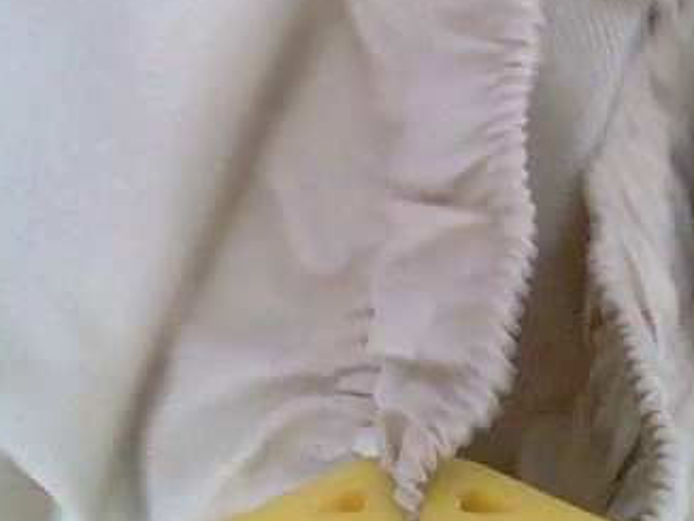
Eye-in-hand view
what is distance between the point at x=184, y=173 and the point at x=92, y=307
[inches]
1.3 inches
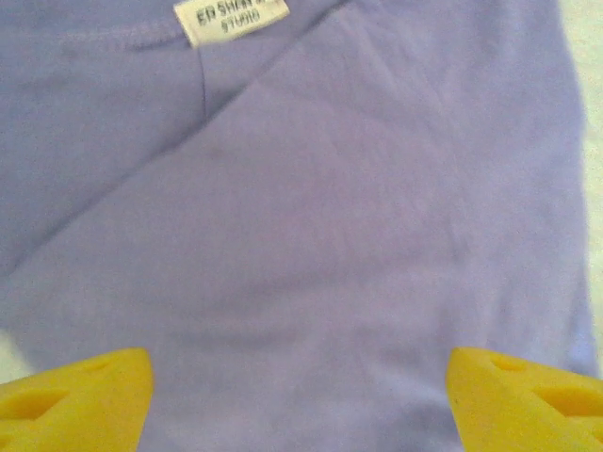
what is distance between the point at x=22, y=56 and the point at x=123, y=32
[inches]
1.3 inches
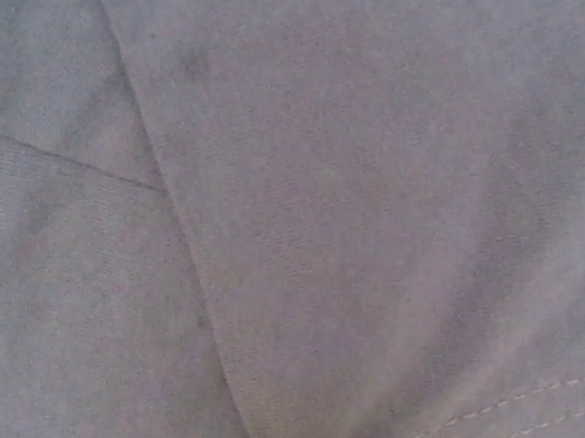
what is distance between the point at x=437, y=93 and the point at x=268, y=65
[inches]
1.2 inches
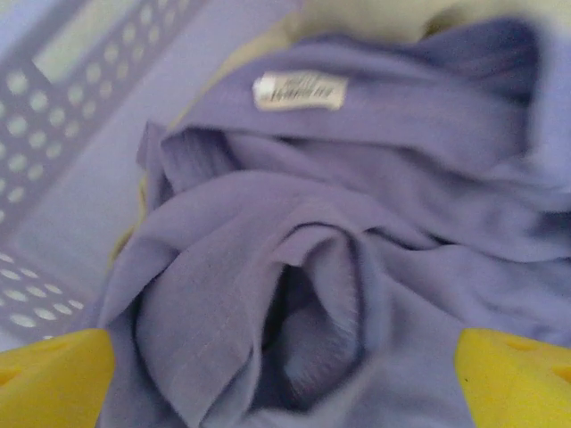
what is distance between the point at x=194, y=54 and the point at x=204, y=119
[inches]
3.4 inches
